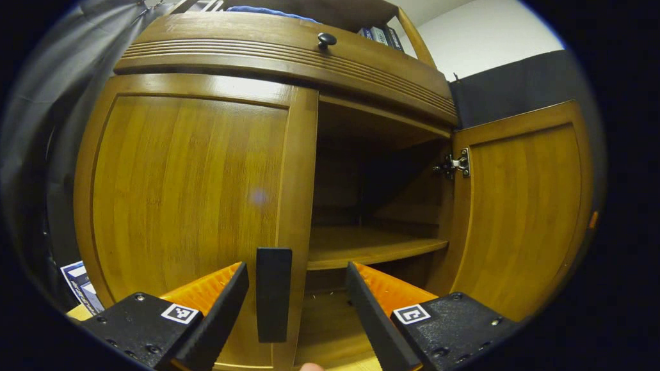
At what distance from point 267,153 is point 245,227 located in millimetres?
80

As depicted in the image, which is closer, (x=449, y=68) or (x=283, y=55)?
(x=283, y=55)

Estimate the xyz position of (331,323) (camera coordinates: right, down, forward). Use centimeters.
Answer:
(2.4, 41.3, 42.2)

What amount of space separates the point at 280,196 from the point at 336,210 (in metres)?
0.41

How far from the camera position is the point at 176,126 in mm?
144

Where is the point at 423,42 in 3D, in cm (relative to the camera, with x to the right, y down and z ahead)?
(25.6, -38.9, 35.0)

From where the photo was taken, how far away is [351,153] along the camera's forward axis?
1.888ft

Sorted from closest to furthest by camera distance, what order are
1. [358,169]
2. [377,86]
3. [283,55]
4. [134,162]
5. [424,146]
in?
[134,162]
[283,55]
[377,86]
[424,146]
[358,169]

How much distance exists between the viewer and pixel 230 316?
0.09 metres

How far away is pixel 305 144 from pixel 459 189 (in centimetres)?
27.9

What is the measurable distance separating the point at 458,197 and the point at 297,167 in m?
0.28

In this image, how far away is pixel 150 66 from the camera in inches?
4.79

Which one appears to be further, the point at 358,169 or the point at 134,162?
the point at 358,169

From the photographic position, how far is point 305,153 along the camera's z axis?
0.636 ft

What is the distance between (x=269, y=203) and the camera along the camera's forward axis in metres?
0.18

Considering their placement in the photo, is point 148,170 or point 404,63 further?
point 404,63

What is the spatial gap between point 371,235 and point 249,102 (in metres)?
0.35

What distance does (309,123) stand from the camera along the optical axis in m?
0.20

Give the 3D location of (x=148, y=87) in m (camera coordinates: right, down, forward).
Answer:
(-0.184, -0.115, 0.125)

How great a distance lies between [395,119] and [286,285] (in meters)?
0.26

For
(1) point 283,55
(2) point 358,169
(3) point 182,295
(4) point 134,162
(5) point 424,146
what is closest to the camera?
(3) point 182,295

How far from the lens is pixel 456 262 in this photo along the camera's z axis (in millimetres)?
286

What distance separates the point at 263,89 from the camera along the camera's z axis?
7.04 inches
